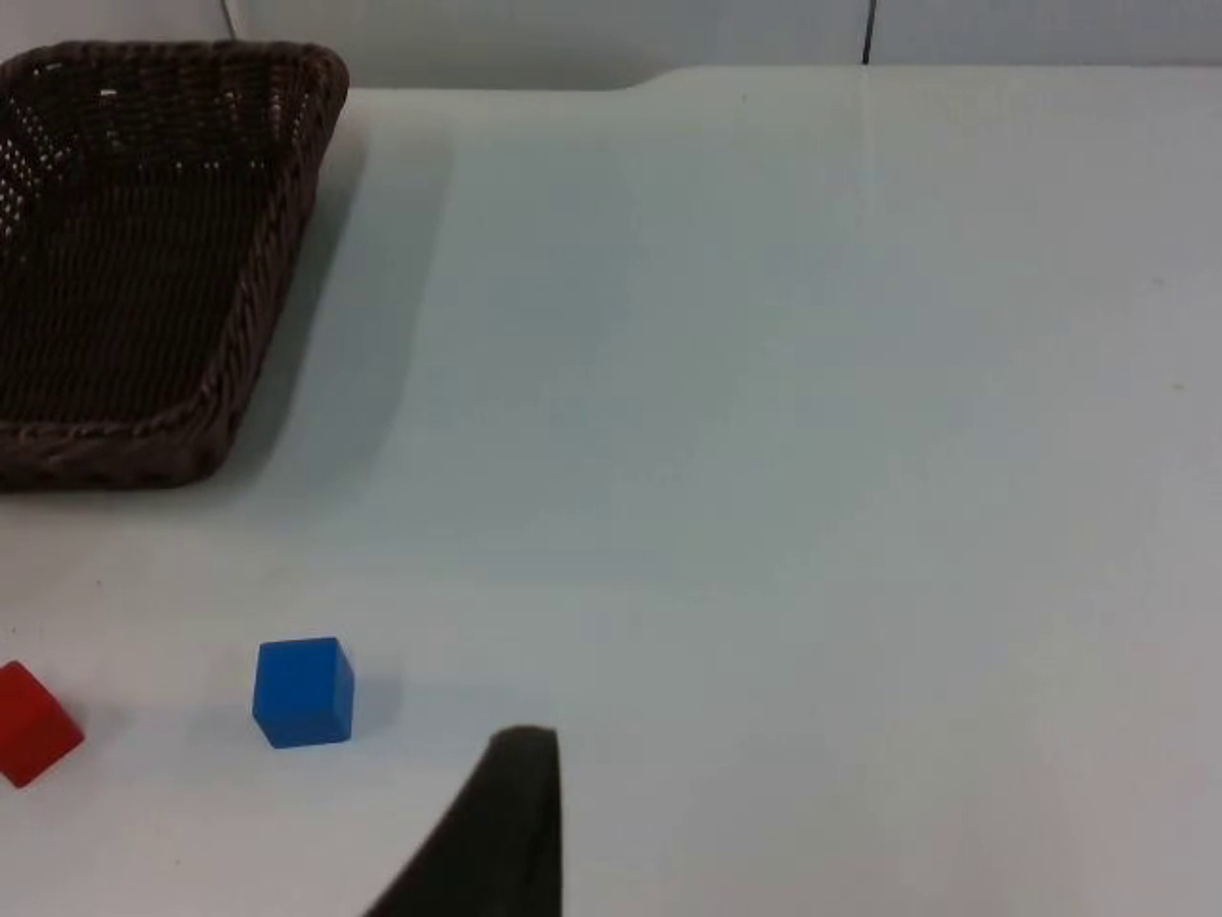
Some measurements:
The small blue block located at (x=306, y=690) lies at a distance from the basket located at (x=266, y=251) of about 22 centimeters.
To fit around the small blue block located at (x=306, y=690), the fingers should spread 4 centimeters.
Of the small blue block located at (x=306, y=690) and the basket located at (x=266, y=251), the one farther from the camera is the basket.
